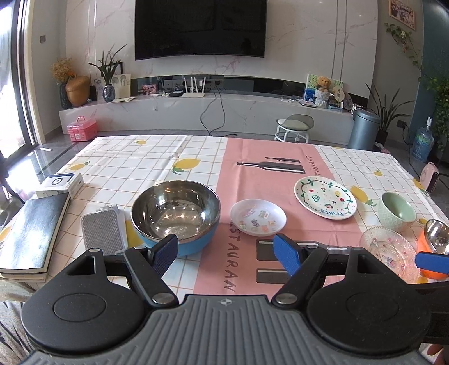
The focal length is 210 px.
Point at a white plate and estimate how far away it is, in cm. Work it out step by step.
Pixel: (256, 217)
Opposite edges: (230, 212), (285, 223)
Span in pixels = sqrt((285 - 230)**2 + (223 - 212)**2) = 56 px
True span ~ 9.8 cm
Depth = focal length * true span / span in pixels = 210 * 9.8 / 56 = 36.8 cm
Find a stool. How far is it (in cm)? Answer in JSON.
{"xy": [297, 124], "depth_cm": 147.3}
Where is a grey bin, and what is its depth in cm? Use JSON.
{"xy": [367, 123], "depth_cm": 144.9}
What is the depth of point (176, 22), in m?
1.422
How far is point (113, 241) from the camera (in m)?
0.271
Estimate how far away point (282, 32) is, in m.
1.483
